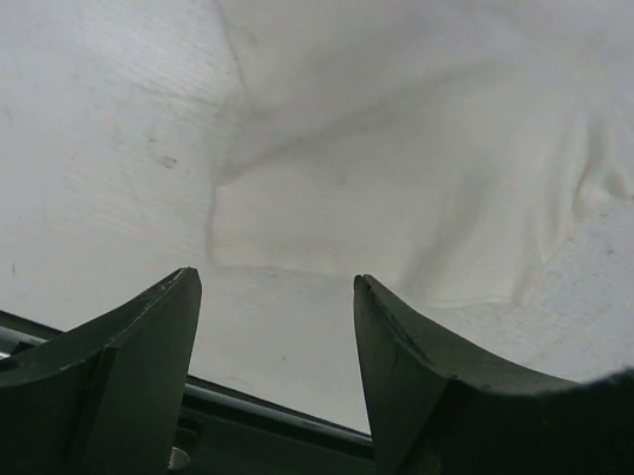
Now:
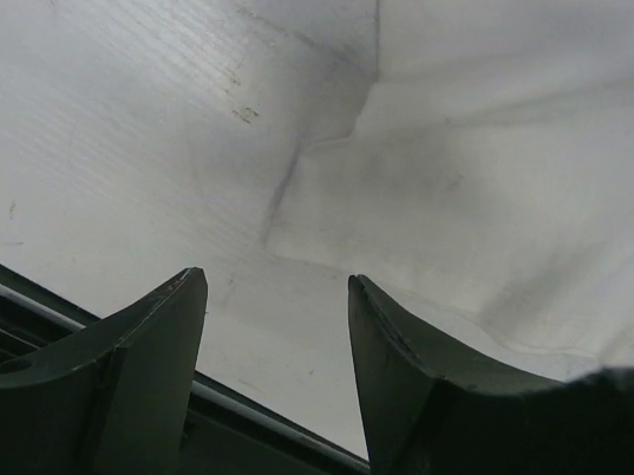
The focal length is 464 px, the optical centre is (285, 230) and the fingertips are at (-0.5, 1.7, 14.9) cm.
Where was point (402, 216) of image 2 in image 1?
[309, 215]
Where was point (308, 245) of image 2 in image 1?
[245, 252]
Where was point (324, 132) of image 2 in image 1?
[227, 164]
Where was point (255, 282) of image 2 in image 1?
[214, 291]
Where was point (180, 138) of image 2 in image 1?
[124, 190]
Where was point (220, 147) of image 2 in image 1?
[155, 190]
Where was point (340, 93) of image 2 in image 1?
[231, 132]
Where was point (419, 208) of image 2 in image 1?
[320, 206]
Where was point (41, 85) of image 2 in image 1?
[12, 171]
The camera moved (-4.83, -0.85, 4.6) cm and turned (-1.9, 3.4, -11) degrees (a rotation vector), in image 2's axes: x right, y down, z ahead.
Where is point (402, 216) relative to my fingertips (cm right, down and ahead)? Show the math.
In image 1: (309, 215)
Lens distortion: small
Corrected for the turn = (309, 215) rotated by (1.9, -3.4, 11) degrees = (286, 202)
Parallax in x = 286 - 402 = -116 px
Pixels from centre = 286 - 285 = 1 px
Depth = (focal length × move right - pixels from centre × move ahead) / parallax = (464 × (-4.83) - 1 × 4.6) / (-116) = (-2241.12 - 4.6) / (-116) = -2245.72 / (-116) = 19.4 cm
Right of the camera = (x - centre x) × depth / focal length = (402 - 285) × 19.4 / 464 = 4.9 cm
Down from the camera = (y - centre y) × depth / focal length = (216 - 230) × 19.4 / 464 = -0.6 cm
From the fingertips = (right, down, depth) - fingertips = (4.9, -0.6, 19.4) - (-0.5, 1.7, 14.9) = (5.4, -2.3, 4.5) cm
Would the fingertips close on that exact spot? no
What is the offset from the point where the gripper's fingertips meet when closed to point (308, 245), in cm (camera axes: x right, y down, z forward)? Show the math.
In image 1: (245, 252)
Lens distortion: small
Corrected for the turn = (245, 252) rotated by (1.9, -3.4, 11) degrees = (215, 226)
Parallax in x = 215 - 308 = -93 px
Pixels from centre = 215 - 285 = -70 px
Depth = (focal length × move right - pixels from centre × move ahead) / parallax = (464 × (-4.83) - (-70) × 4.6) / (-93) = (-2241.12 - (-322)) / (-93) = -1919.12 / (-93) = 20.6 cm
Right of the camera = (x - centre x) × depth / focal length = (308 - 285) × 20.6 / 464 = 1.0 cm
Down from the camera = (y - centre y) × depth / focal length = (245 - 230) × 20.6 / 464 = 0.7 cm
From the fingertips = (right, down, depth) - fingertips = (1.0, 0.7, 20.6) - (-0.5, 1.7, 14.9) = (1.5, -1.0, 5.7) cm
Would the fingertips close on that exact spot? no
